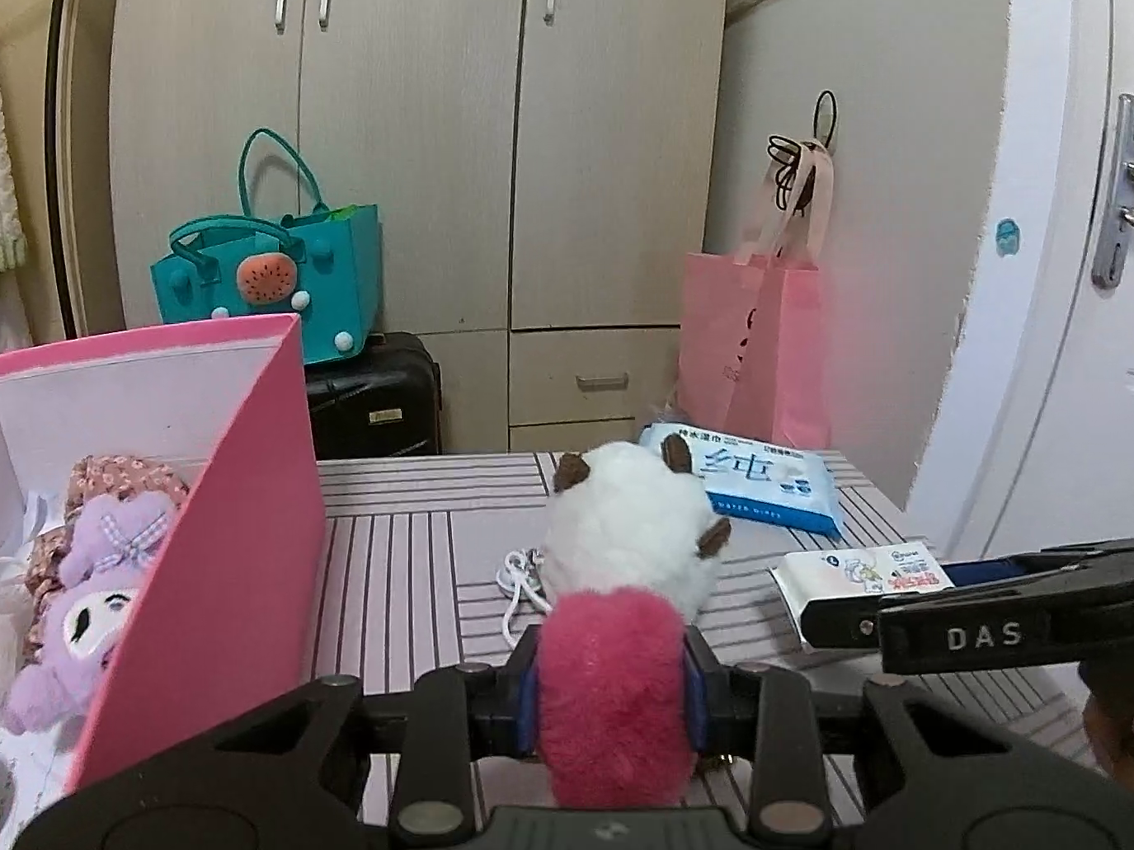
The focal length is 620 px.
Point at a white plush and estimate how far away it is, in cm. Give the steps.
Position in the image: (628, 530)
Edge pixels: (547, 516), (704, 538)
Span in pixels = sqrt((704 - 547)^2 + (538 - 516)^2) = 159 px
True span ≈ 6.1 cm
Depth = focal length * true span / span in pixels = 620 * 6.1 / 159 = 23.8 cm
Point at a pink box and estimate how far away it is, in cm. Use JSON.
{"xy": [212, 564], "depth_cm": 13.1}
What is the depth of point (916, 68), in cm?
46.2
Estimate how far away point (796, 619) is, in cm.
23.5
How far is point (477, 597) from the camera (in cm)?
26.3
